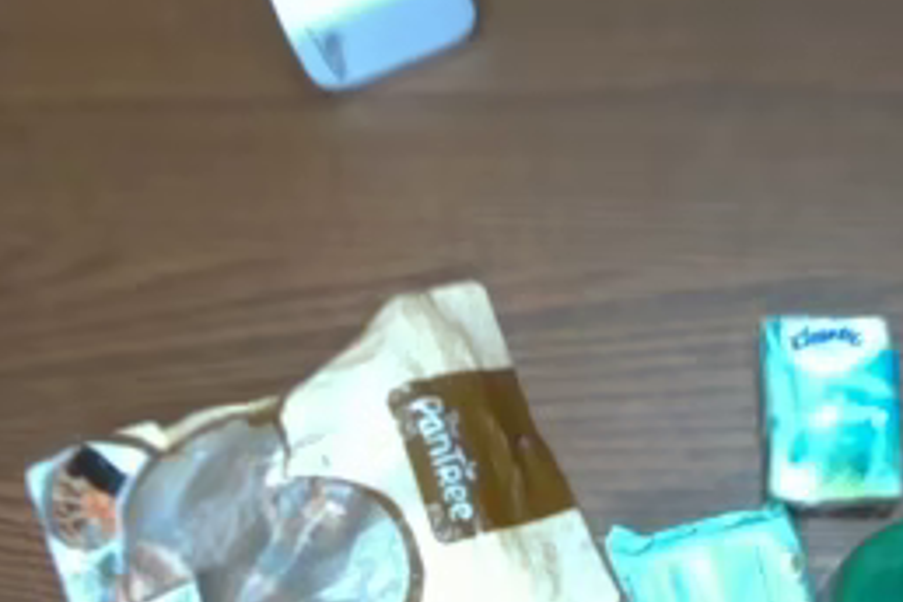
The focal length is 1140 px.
**Question:** If a hook dragged the teal packet at (827, 355) horizontally until it lined up with the picture's centre, would it move left or right?
**Answer:** left

**Question:** Turning the camera which way, right or left, would succeed in moving the teal packet at (827, 355) toward the centre of the frame?
**Answer:** right

